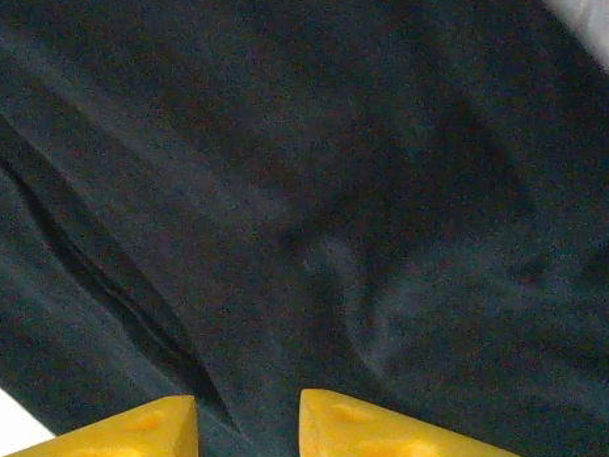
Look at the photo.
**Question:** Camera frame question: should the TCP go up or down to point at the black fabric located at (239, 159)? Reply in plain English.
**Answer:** As shown by the wrist cam, the gripper reaches the black fabric located at (239, 159) in aim by moving up.

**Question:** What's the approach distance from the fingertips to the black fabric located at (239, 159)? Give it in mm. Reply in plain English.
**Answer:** The remaining forward travel before the fingers are even with the black fabric located at (239, 159) is 63 mm.

